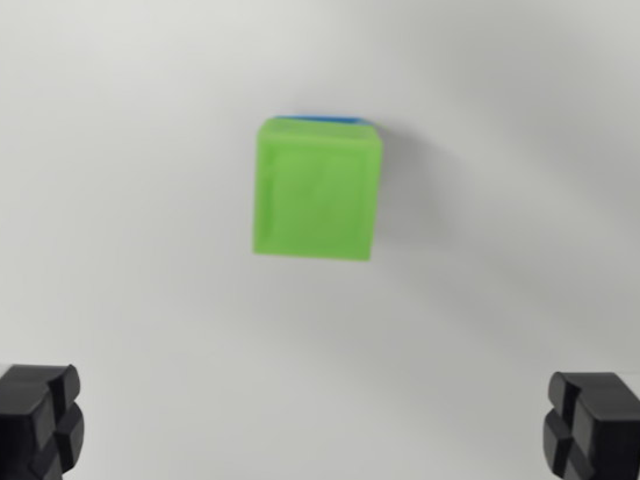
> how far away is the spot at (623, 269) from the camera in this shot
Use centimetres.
Somewhere near 37.0 cm.
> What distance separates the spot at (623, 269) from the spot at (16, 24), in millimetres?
Looks like 389 mm.
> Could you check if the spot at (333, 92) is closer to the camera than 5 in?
No.
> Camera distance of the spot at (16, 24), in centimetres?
Somewhere near 33.3 cm.
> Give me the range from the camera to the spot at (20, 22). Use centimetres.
Looks like 33.3 cm.
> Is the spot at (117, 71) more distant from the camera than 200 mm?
Yes.
